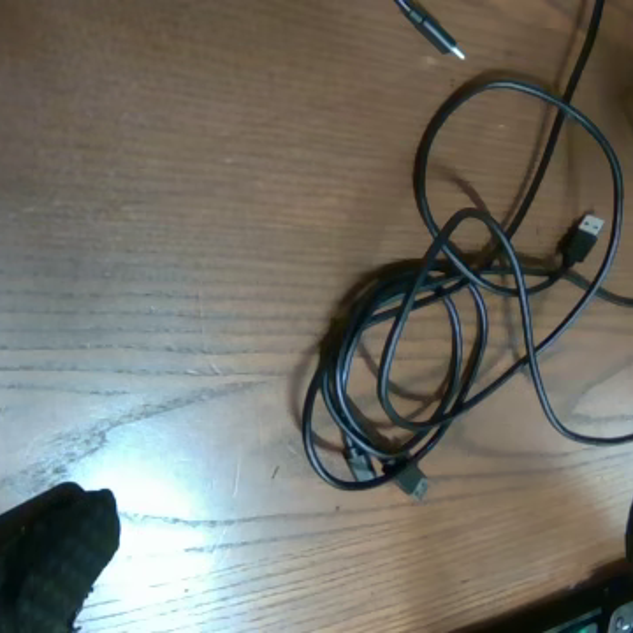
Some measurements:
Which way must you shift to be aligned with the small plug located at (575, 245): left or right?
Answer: right
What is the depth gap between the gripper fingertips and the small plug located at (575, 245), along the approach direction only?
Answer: 24.8cm
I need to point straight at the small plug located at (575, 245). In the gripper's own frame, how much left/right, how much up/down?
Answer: right by 11.8cm, then down by 3.7cm
